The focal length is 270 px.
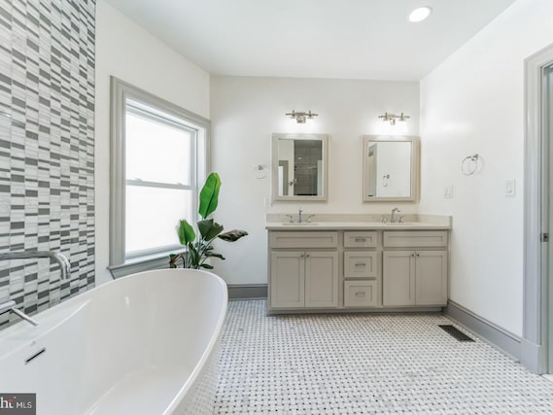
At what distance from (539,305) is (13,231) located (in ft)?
10.1

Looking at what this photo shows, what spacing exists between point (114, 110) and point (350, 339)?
8.46 feet

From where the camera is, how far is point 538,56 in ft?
5.58

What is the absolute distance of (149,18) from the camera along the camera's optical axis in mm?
2141

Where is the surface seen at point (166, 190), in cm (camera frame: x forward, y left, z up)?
(271, 110, 17)

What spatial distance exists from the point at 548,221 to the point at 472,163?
0.76 m

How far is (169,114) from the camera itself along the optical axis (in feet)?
8.43

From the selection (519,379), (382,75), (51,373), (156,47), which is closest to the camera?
(51,373)

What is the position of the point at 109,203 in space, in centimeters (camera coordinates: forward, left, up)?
(204, 125, 3)

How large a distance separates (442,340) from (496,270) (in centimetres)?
69

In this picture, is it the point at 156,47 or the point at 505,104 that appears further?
the point at 156,47

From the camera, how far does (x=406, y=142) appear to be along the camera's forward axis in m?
3.16

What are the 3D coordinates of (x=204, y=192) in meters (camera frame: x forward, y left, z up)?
(2.50, 0.66, 0.13)

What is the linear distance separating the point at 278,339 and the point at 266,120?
2283mm

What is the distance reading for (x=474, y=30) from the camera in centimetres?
220

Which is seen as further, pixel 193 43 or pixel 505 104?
pixel 193 43

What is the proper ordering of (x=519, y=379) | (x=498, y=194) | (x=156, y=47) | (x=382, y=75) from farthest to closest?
(x=382, y=75) → (x=156, y=47) → (x=498, y=194) → (x=519, y=379)

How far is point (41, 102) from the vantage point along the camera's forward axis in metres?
1.49

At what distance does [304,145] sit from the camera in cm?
312

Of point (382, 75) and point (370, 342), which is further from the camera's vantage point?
point (382, 75)

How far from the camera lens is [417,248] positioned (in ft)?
8.65

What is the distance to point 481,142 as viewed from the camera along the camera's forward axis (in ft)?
7.18

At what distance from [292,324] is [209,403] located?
1.55 metres
